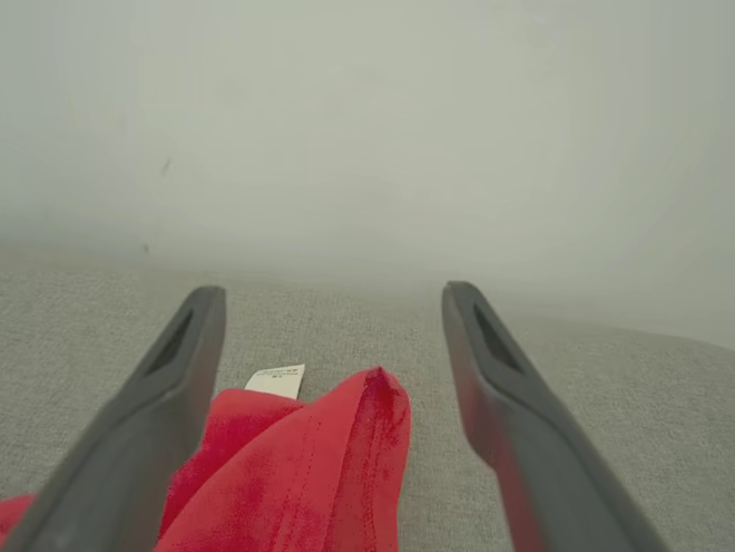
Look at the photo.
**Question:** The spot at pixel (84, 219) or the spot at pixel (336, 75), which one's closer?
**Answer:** spot at pixel (336, 75)

